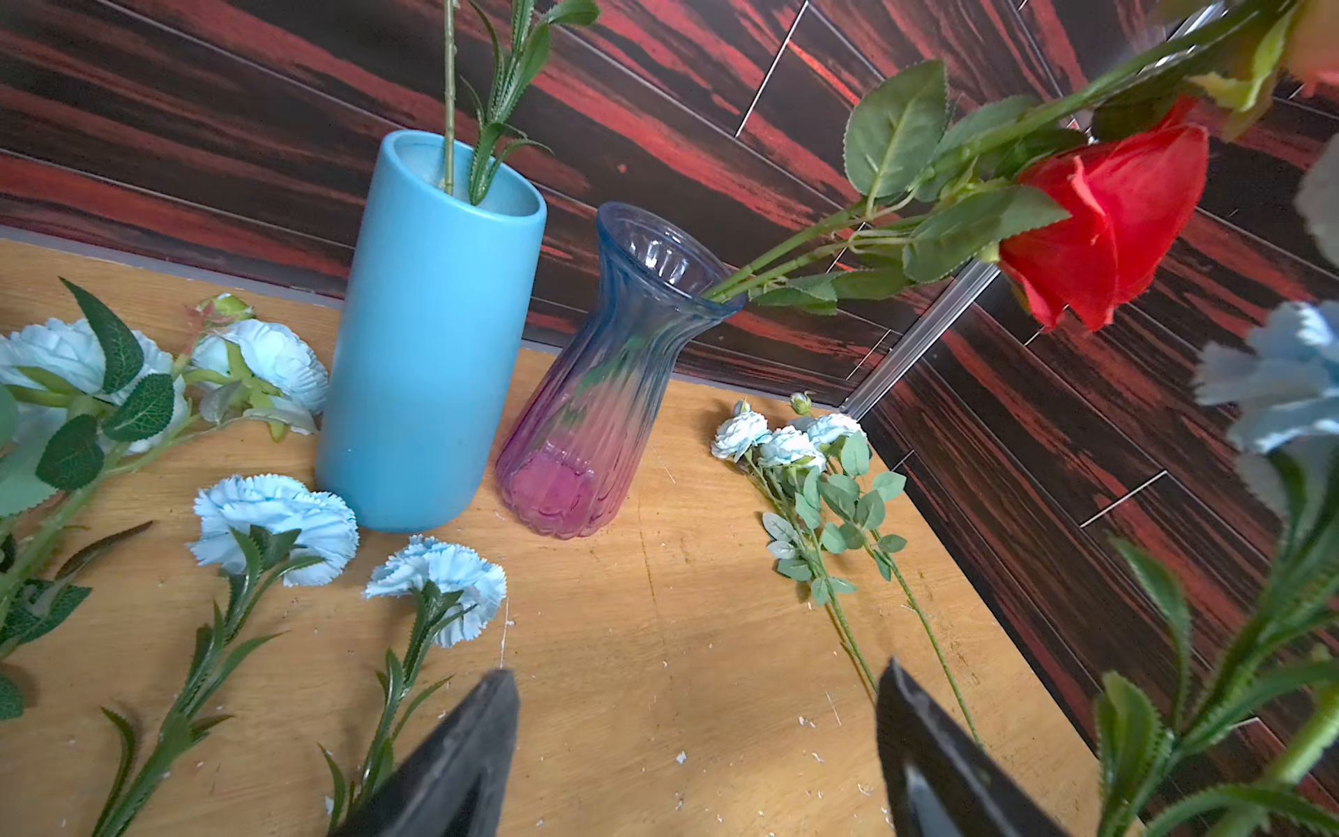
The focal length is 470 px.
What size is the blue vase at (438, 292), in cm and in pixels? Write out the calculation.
True span ≈ 21.9 cm
Opposite edges: (388, 532), (470, 146)
Apparent span = √((470 − 388)² + (532 − 146)²) = 395 px
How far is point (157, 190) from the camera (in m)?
0.329
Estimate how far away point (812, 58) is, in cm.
42.8
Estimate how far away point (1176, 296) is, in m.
0.564
